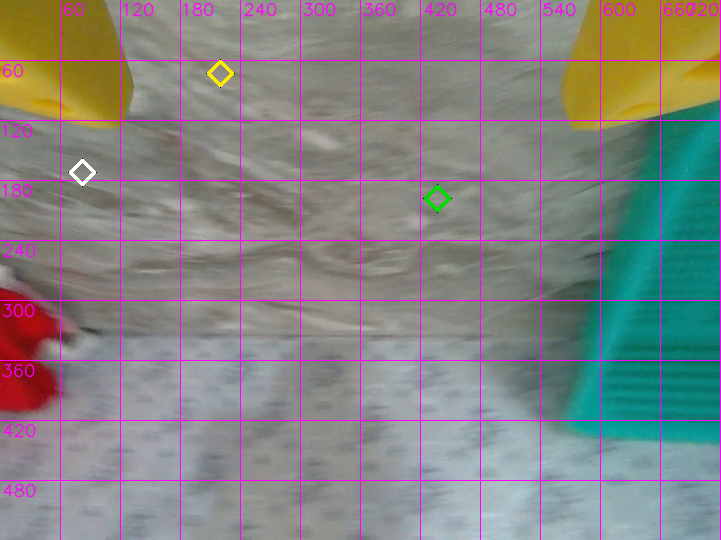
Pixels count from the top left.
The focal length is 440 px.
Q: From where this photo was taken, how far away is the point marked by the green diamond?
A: 369 mm.
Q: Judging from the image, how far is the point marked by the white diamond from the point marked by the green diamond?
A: 315 mm.
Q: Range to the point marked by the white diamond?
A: 392 mm.
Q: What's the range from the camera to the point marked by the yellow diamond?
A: 310 mm.
